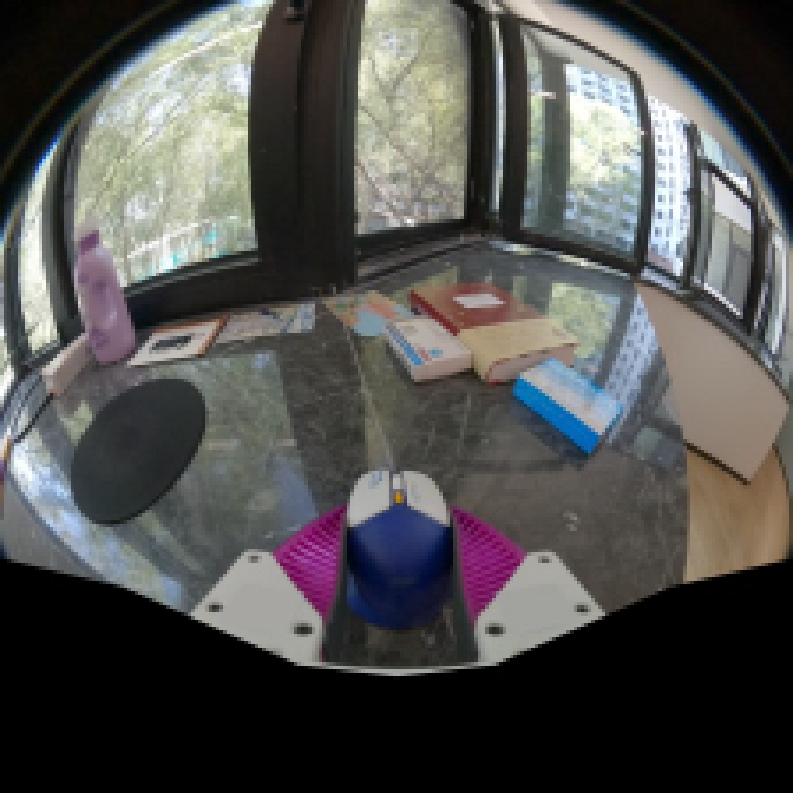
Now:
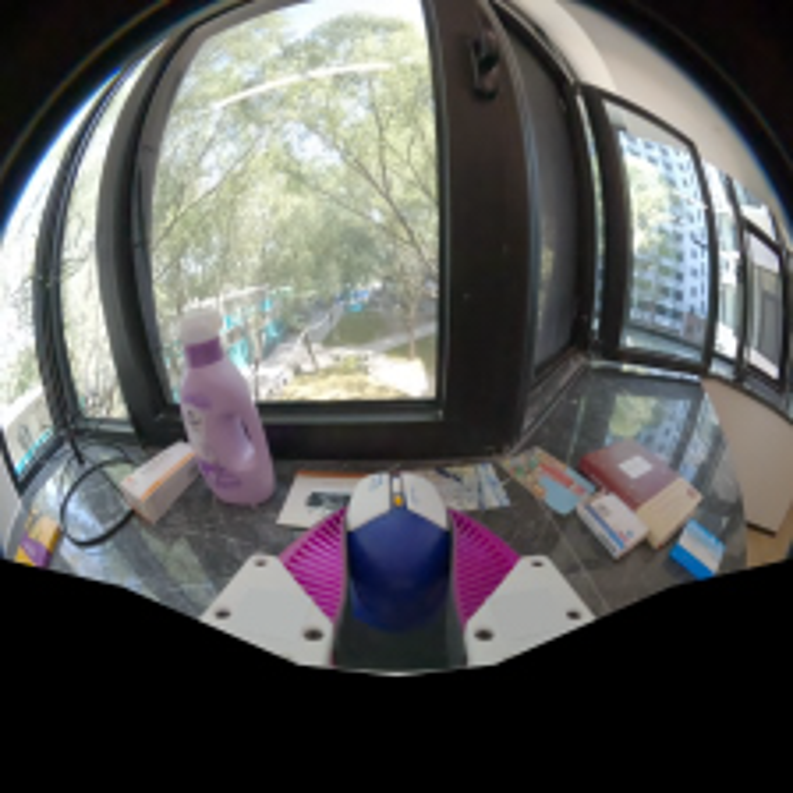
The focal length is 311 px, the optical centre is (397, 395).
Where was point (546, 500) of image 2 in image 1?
[354, 326]
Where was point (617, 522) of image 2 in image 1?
[422, 340]
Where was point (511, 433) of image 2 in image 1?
[339, 276]
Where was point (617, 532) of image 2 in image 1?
[416, 349]
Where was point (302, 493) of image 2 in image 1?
[152, 343]
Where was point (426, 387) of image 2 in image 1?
[255, 240]
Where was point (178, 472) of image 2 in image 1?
[77, 351]
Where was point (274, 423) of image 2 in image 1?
[140, 293]
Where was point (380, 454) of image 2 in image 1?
[217, 305]
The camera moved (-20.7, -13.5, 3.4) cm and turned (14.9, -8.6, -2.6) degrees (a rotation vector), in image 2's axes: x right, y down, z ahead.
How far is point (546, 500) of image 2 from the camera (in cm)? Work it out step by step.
In image 1: (354, 326)
Lens distortion: too large to triangulate
Depth by eye ≈ 38.9 cm
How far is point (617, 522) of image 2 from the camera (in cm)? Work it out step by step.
In image 1: (422, 340)
Lens distortion: too large to triangulate
Depth by eye ≈ 30.0 cm
